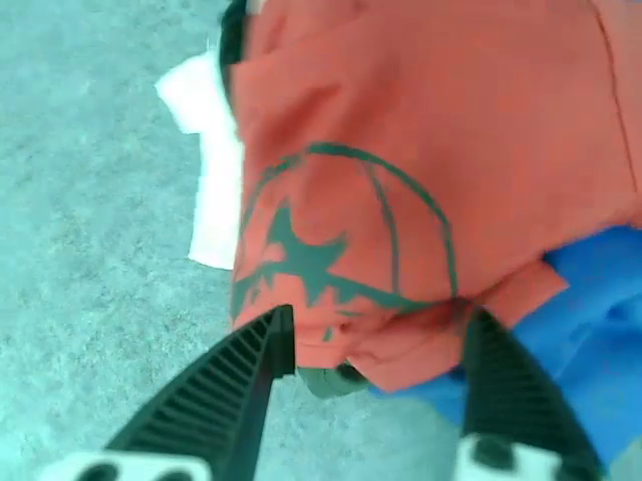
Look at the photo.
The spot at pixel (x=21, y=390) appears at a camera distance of 294 mm.
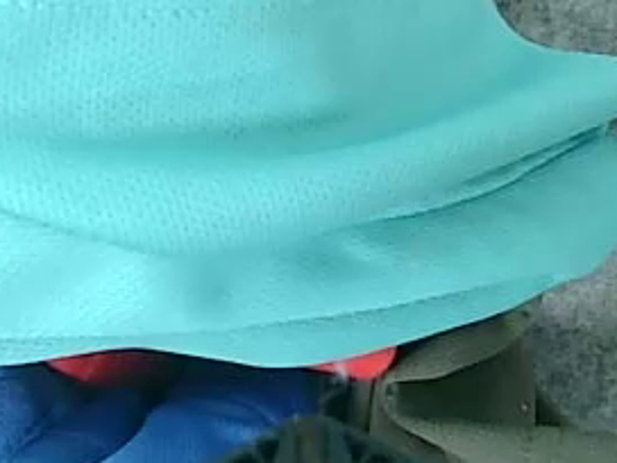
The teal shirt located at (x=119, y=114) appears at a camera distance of 148 mm.
